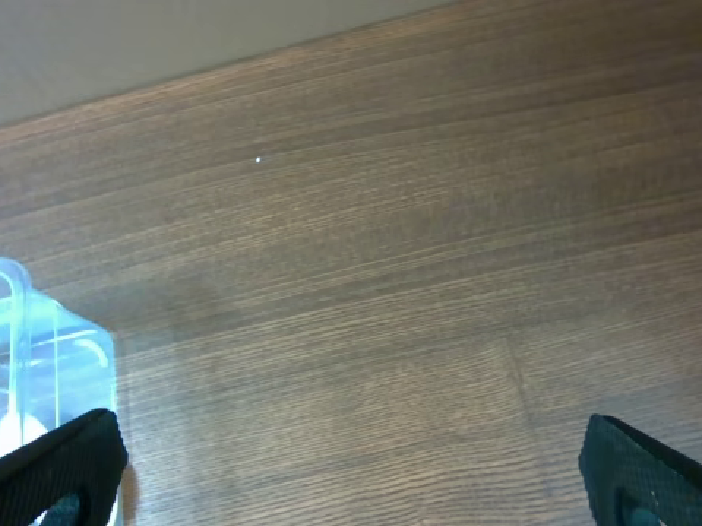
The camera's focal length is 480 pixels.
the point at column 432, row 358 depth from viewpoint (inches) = 12
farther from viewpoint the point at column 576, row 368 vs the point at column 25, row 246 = point at column 25, row 246
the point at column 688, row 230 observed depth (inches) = 12
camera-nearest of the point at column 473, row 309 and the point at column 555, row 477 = point at column 555, row 477
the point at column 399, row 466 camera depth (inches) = 11
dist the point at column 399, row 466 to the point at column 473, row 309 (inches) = 4
